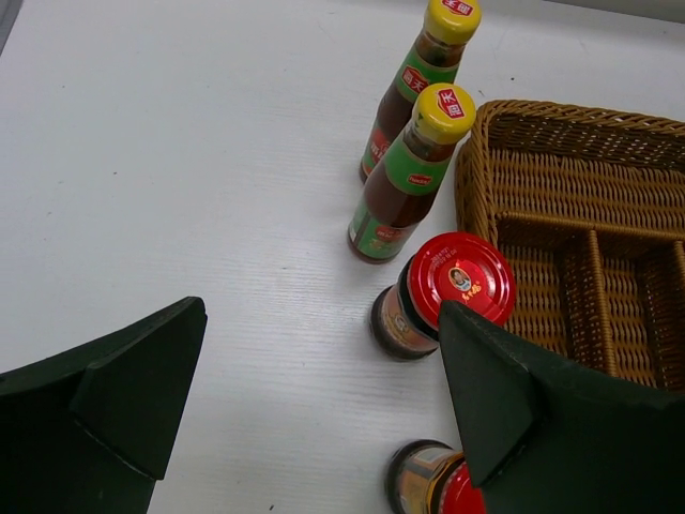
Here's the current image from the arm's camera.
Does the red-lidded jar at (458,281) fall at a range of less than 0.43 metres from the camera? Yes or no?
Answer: Yes
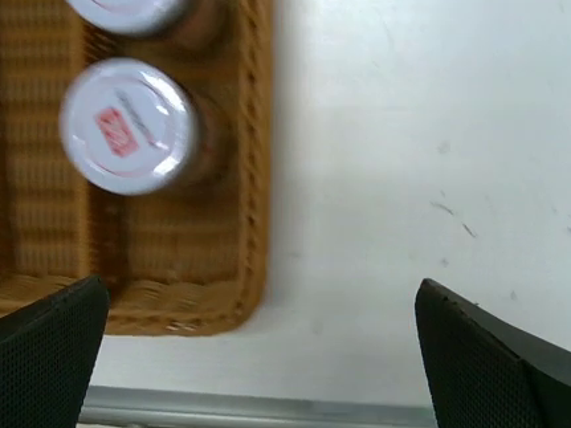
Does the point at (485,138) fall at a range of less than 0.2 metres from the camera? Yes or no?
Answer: No
